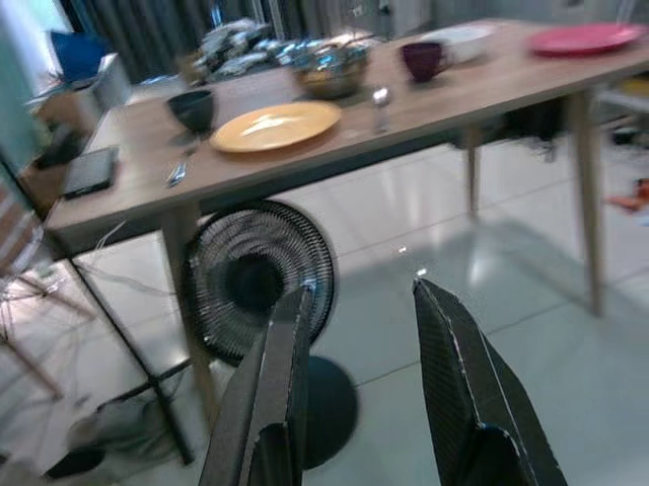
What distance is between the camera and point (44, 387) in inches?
48.25

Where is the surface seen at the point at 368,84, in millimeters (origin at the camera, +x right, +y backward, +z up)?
(87, -868, 330)

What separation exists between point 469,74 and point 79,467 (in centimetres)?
124.0

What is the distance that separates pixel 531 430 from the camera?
0.07m

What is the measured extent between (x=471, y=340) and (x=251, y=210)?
2.334ft

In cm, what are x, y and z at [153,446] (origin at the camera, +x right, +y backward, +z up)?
(-42.8, -102.2, -50.5)

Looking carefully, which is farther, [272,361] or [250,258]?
[250,258]

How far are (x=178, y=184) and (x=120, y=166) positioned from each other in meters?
0.17

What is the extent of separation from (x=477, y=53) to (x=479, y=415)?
3.242 feet

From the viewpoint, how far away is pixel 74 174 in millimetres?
703

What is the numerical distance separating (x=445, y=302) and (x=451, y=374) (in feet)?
0.07

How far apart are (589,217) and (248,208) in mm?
782

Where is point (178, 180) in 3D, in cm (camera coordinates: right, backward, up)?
(-22.9, -64.3, 9.5)

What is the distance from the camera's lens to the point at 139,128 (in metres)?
0.89

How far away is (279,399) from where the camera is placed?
69mm

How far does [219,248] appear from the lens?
2.544 feet

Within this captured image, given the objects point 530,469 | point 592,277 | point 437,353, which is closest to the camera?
point 530,469

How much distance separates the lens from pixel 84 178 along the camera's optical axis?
0.68 m

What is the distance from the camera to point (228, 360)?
747 mm

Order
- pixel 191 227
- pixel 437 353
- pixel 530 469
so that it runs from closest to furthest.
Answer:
pixel 530 469 < pixel 437 353 < pixel 191 227

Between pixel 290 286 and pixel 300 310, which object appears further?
pixel 290 286

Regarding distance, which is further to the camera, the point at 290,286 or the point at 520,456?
the point at 290,286

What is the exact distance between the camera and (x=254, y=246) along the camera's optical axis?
0.79 meters
